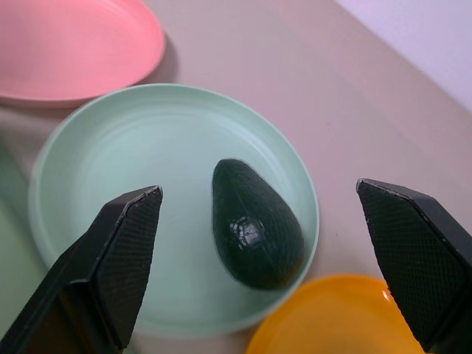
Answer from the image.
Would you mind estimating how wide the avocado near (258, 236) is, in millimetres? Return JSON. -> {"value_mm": 54}
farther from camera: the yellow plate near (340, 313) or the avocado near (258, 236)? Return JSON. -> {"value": "yellow plate"}
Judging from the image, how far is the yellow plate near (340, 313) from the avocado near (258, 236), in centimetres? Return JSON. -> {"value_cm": 8.8}
